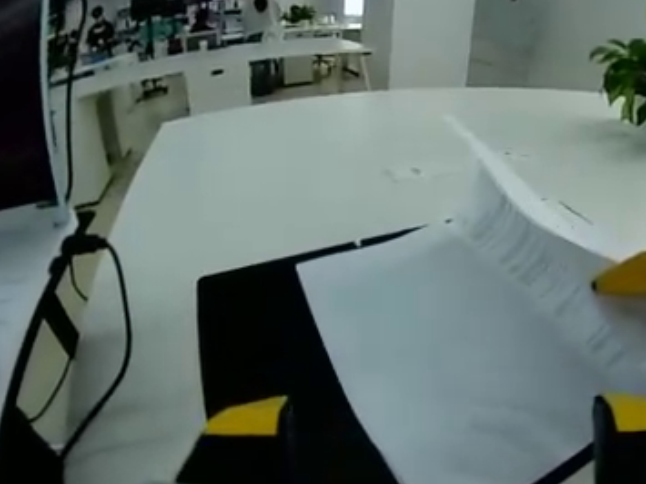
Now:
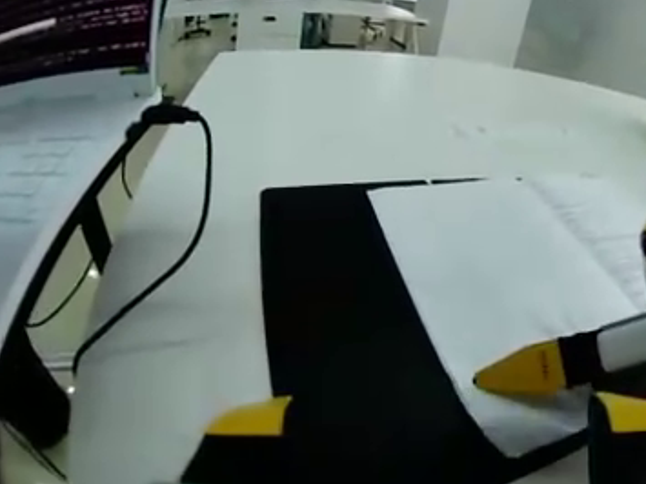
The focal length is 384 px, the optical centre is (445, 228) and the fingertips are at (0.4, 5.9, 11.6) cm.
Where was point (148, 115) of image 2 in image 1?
[66, 246]
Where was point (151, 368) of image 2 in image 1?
[120, 467]
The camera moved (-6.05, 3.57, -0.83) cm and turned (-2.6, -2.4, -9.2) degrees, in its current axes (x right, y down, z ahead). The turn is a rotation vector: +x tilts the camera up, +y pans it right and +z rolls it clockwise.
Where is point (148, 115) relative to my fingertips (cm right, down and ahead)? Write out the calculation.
Same point in image 1: (66, 246)
Lens distortion: too large to triangulate
Depth ≈ 17.9 cm
Right of the camera ≈ -18.5 cm
Down from the camera ≈ -7.0 cm
Offset = (right, down, depth) − fingertips = (-18.5, -7.0, 17.9) − (0.4, 5.9, 11.6) = (-18.9, -12.9, 6.3) cm
If I closed now, would that point be between the fingertips? no
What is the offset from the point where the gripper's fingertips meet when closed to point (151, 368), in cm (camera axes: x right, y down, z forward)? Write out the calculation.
Same point in image 1: (120, 467)
Lens distortion: too large to triangulate
Depth ≈ 18.2 cm
Right of the camera ≈ -19.0 cm
Down from the camera ≈ 9.1 cm
Offset = (right, down, depth) − fingertips = (-19.0, 9.1, 18.2) − (0.4, 5.9, 11.6) = (-19.4, 3.2, 6.6) cm
If I closed now, would that point be between the fingertips? no
